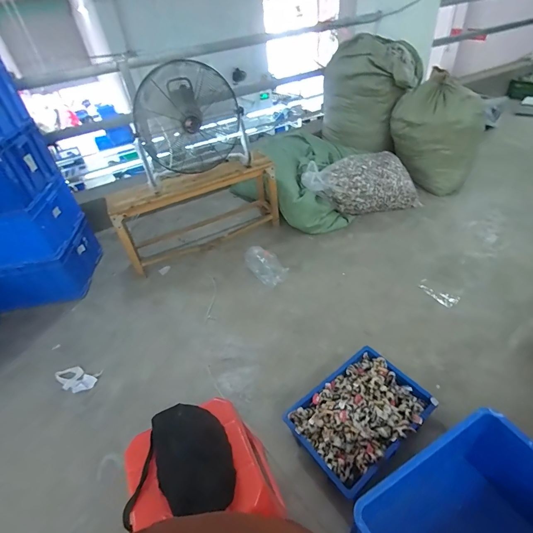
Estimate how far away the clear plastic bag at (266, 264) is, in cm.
179.9
